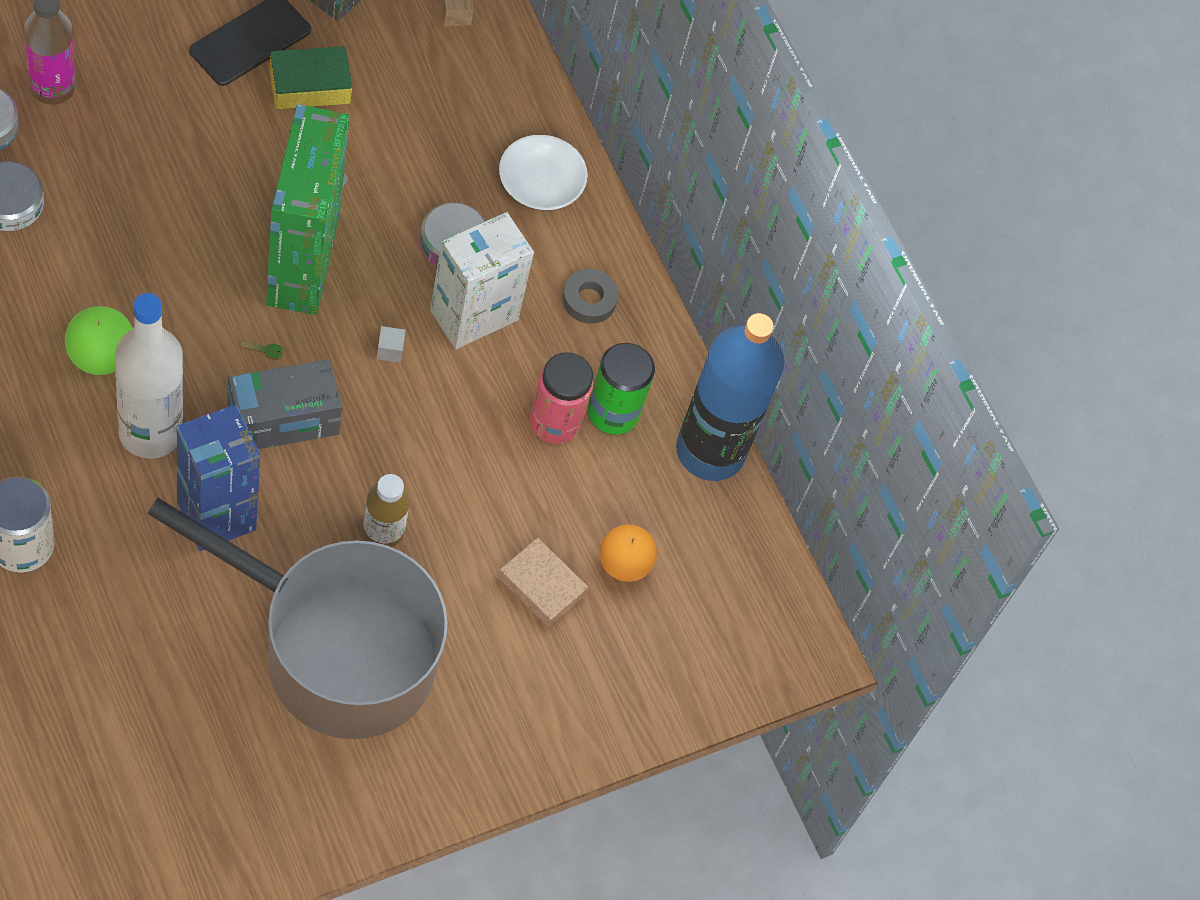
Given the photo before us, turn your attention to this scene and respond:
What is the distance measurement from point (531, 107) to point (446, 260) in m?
0.38

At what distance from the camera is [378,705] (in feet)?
9.56

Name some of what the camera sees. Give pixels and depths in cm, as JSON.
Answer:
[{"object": "bottle", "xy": [50, 53], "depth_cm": 323.3}]

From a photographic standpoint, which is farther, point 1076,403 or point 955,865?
point 1076,403

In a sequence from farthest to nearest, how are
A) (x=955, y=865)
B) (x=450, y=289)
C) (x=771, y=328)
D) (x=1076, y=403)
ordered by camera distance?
1. (x=1076, y=403)
2. (x=955, y=865)
3. (x=450, y=289)
4. (x=771, y=328)

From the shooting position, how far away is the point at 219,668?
302.1 cm

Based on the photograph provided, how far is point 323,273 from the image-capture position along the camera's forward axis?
3.21 meters

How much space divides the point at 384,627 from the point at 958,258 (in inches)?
63.40

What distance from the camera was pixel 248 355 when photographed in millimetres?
3209

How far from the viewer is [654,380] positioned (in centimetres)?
327.3

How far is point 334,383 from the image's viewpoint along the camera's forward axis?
10.254ft

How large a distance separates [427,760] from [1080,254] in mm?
1825

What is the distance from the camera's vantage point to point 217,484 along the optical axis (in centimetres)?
294.4

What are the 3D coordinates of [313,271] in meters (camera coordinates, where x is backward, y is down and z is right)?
(-3.155, -0.214, -0.344)

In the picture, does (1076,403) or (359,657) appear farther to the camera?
(1076,403)

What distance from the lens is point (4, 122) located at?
326.8 cm

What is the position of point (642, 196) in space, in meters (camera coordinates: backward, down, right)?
(-3.647, -0.352, 0.059)

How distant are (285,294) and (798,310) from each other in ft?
2.08
